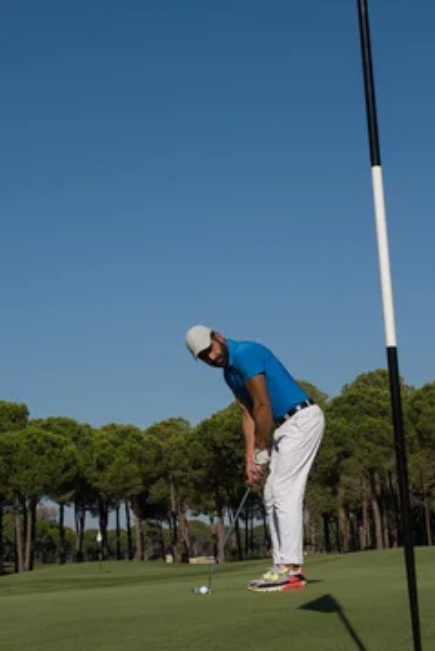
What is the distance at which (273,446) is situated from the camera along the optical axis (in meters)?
10.2

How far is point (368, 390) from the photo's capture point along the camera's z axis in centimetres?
7005

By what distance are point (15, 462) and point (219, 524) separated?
15.3m

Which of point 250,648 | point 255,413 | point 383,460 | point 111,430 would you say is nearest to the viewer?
point 250,648

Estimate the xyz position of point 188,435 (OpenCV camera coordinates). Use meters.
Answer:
(-2.15, 8.16, 74.05)

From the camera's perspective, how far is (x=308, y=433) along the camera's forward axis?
1005 centimetres

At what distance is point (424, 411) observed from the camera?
6489 centimetres

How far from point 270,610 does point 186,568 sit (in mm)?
29875

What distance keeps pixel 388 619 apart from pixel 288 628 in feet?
2.50

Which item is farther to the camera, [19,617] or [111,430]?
[111,430]

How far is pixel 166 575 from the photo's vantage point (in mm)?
32158

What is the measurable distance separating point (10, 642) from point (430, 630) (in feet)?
10.9

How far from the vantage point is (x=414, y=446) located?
64990mm

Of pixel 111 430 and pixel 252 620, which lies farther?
pixel 111 430

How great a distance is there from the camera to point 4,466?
67163mm

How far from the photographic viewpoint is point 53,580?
3170 cm

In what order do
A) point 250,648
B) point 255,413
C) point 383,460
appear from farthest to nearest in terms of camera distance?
point 383,460 → point 255,413 → point 250,648

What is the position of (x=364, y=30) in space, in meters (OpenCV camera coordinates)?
(0.89, -1.79, 5.87)

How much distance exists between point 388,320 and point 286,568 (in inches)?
207

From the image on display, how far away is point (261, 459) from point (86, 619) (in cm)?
219

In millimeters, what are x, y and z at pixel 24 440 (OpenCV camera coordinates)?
(-13114, 7834, 68161)

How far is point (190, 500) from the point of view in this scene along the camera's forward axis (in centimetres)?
7827

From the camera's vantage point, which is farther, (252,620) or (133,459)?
(133,459)
